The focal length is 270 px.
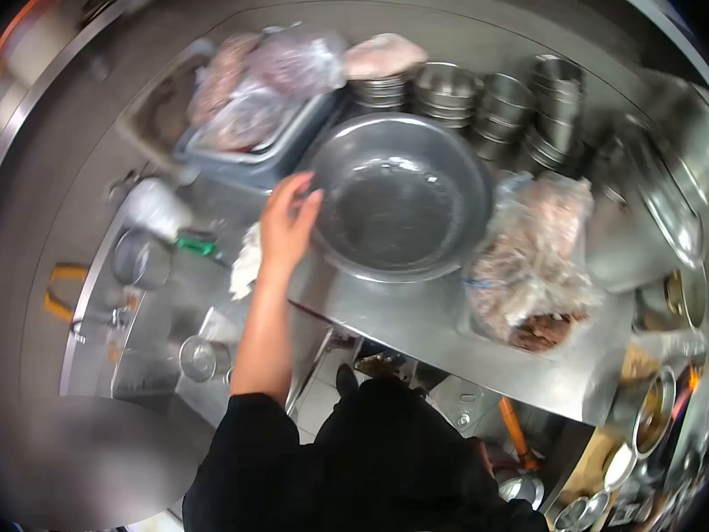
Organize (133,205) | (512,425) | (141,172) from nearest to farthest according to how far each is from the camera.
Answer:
1. (133,205)
2. (141,172)
3. (512,425)

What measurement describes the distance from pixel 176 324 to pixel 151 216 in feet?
1.750

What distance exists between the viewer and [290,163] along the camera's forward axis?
58.3cm

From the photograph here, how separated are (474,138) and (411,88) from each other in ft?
0.786

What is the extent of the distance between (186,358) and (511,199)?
1126mm

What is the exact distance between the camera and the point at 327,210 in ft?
2.001

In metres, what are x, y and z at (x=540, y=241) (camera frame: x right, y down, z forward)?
(0.308, -0.041, 0.373)

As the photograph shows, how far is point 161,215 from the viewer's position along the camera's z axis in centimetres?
57.9

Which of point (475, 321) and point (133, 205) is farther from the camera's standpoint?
point (133, 205)

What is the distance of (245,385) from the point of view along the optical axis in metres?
0.353

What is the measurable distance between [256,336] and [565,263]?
0.512m

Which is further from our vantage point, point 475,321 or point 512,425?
point 512,425

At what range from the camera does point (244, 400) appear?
330mm

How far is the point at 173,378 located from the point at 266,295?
893 millimetres

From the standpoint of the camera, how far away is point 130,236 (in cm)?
64.5

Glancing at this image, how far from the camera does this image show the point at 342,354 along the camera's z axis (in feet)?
4.570

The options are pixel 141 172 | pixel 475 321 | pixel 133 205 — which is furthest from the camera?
pixel 141 172

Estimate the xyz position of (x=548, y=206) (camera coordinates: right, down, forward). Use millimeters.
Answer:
(370, -114, 412)

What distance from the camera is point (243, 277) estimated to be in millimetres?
593

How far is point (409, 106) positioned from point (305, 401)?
1.432 meters

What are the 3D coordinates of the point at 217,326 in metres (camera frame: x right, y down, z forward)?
(-0.566, 0.251, 1.011)

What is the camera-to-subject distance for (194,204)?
71.5 centimetres
